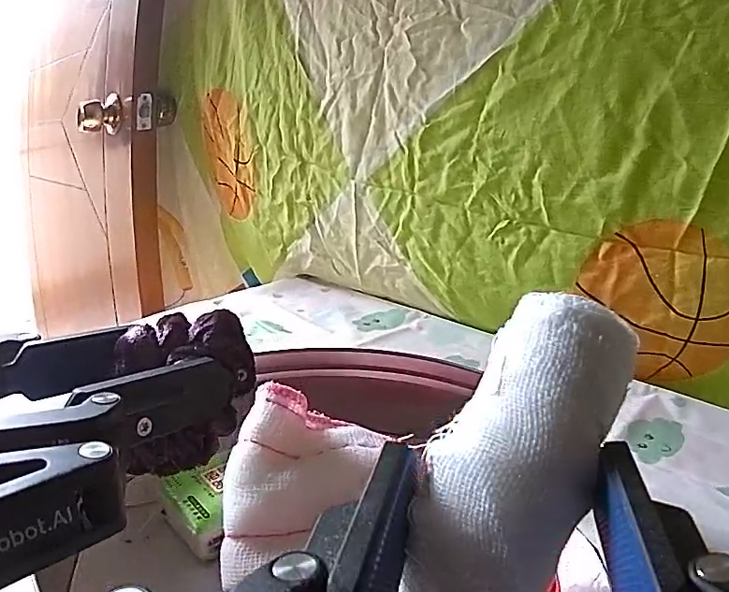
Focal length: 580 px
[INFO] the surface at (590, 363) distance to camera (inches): 4.1
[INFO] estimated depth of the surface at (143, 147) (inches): 31.7
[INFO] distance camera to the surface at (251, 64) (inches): 25.8
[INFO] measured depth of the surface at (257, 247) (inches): 29.5
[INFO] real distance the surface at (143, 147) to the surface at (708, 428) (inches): 31.7
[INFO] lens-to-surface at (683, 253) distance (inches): 14.6
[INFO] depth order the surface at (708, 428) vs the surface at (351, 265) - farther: surface at (351, 265)
